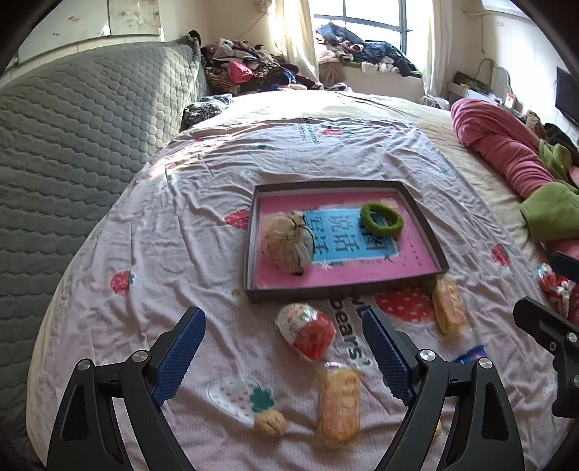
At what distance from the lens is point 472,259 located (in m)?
0.305

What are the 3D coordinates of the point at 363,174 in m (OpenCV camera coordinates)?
(0.179, -0.171, 0.476)

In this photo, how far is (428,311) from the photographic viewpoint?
26.6cm

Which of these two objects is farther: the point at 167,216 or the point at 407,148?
the point at 407,148

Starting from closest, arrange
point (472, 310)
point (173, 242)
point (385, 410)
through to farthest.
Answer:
point (385, 410) → point (472, 310) → point (173, 242)

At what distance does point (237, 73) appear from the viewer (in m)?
1.224

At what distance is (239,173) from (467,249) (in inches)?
20.48

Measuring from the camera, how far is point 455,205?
1.319 feet

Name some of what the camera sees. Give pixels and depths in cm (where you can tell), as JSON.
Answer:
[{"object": "beige mesh pouch", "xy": [288, 243]}, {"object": "red-and-white foil-wrapped egg", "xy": [308, 332], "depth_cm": 22.8}, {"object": "shallow dark-rimmed tray", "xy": [250, 254], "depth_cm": 34.0}, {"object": "pink strawberry-print sheet", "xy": [174, 225], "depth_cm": 41.3}, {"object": "fuzzy green ring", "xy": [381, 219]}, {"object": "walnut", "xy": [270, 422], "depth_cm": 17.7}]

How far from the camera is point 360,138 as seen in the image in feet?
2.008

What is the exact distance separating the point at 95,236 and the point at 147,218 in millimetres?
169

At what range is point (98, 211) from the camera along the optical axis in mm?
483

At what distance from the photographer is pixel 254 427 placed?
0.178m

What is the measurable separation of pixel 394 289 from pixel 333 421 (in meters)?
0.201

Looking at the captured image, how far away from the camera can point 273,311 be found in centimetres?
29.3

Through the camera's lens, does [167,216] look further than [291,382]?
Yes

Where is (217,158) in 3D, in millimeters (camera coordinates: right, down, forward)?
(-192, -252, 570)

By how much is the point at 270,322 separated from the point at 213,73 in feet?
5.881
